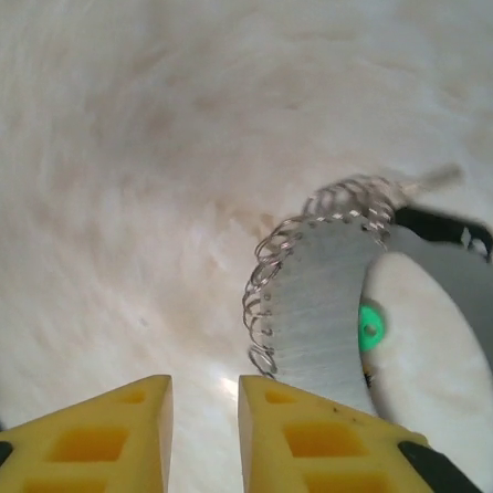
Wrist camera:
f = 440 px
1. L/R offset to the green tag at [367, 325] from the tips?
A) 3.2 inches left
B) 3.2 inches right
B) 3.2 inches right
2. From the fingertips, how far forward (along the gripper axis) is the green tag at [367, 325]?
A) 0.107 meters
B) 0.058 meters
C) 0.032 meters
A) 0.107 meters
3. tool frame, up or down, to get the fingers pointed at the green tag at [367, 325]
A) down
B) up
A) down
